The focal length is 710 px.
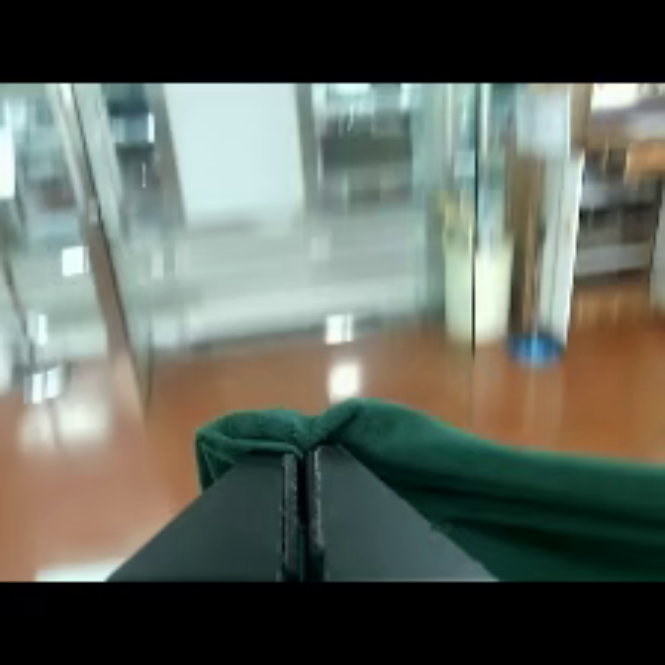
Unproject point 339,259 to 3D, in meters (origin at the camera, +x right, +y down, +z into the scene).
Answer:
(0.068, -0.191, 1.617)

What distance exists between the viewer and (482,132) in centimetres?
140.6

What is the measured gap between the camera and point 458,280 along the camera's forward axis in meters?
1.535

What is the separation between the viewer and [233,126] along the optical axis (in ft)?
4.815

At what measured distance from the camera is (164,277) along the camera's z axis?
156.9cm

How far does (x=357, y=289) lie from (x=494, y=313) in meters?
0.316

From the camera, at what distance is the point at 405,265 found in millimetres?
1634

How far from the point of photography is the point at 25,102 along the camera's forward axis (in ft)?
4.467

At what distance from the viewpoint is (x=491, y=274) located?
1.502 metres

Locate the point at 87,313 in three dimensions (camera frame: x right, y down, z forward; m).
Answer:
(-0.481, -0.067, 1.544)

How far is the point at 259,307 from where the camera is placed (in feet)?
5.352

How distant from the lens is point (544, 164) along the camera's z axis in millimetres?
1405

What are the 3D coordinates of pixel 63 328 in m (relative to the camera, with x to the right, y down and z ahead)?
(-0.533, -0.035, 1.546)
